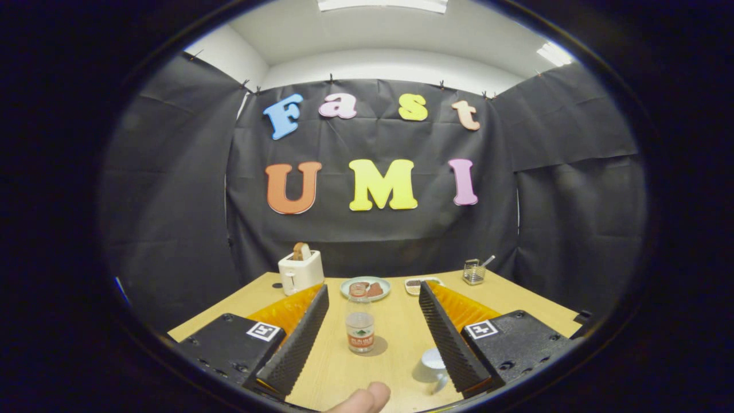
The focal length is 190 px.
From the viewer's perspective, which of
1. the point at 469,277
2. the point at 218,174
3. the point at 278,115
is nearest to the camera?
the point at 469,277

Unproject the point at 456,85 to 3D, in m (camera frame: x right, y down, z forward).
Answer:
(0.661, -1.162, 1.024)

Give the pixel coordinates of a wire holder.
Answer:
(473, 272)

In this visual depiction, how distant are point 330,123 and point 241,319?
110.7 cm

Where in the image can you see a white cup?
(433,363)

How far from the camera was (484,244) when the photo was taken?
956 millimetres

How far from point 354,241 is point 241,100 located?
52.55 inches

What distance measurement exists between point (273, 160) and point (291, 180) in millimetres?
190

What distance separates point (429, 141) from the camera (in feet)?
3.21

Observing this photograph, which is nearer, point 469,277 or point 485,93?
point 469,277

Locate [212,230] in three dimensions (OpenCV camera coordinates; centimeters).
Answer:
(-84.3, 10.0, 72.0)

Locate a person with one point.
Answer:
(362, 400)

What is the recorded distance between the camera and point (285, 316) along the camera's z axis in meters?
0.09

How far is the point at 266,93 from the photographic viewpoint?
90.3 cm

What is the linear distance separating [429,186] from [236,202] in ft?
3.48

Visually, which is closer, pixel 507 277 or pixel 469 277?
pixel 469 277

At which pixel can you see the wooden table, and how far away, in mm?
[395, 343], 341 mm

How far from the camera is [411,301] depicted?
1.839 feet

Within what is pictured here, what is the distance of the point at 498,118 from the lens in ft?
3.26

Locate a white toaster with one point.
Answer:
(300, 272)

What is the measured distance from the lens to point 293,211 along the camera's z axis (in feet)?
2.94

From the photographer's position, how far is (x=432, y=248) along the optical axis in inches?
36.48

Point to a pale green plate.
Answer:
[367, 288]
